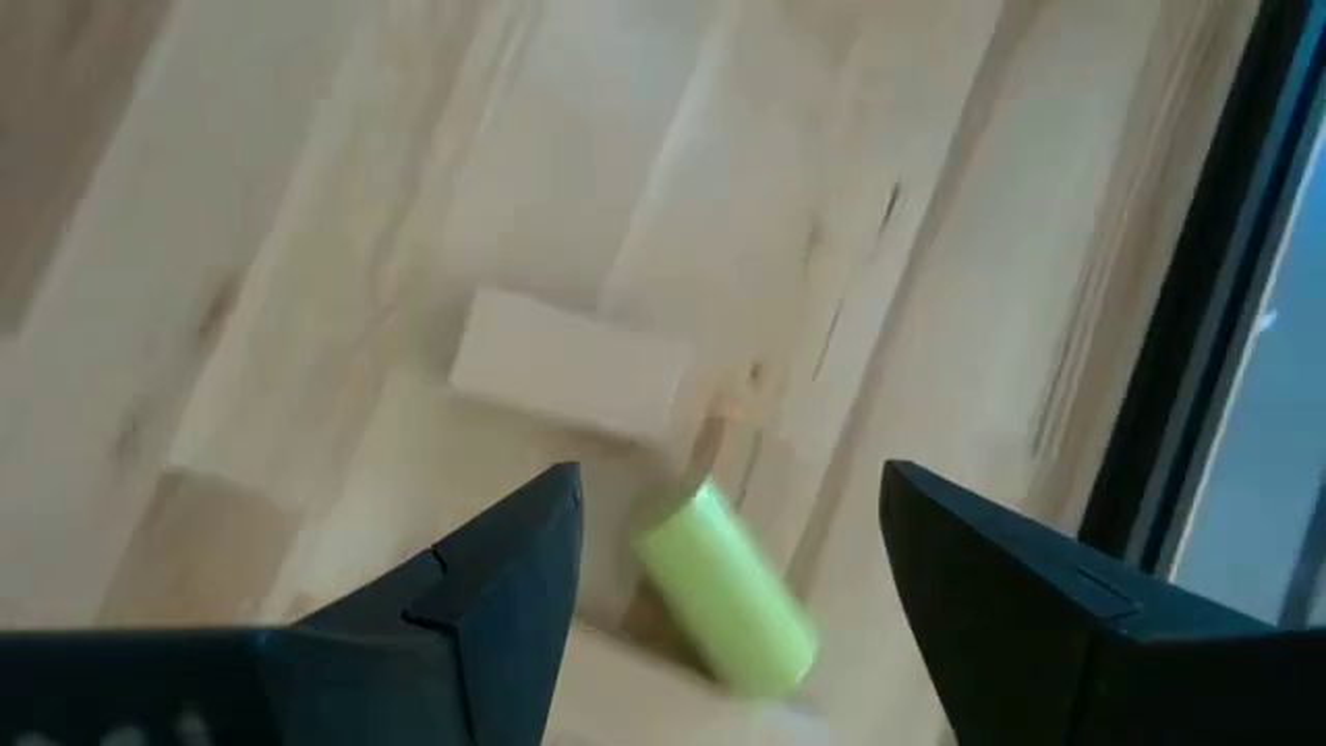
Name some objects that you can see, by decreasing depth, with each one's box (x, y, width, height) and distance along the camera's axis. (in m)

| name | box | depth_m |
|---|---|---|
| wooden block | [450, 288, 238, 153] | 0.182 |
| green cylinder | [636, 479, 182, 217] | 0.182 |

